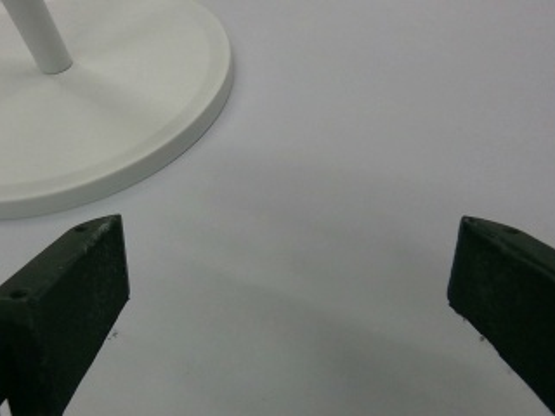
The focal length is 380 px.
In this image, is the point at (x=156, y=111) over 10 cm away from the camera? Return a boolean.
True
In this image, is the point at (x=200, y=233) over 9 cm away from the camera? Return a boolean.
True
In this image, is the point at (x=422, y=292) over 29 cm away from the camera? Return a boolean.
False
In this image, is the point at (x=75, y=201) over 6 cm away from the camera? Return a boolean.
True
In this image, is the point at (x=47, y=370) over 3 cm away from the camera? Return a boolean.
True
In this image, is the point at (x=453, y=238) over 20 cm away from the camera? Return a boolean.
False
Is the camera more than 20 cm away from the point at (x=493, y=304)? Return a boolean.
False
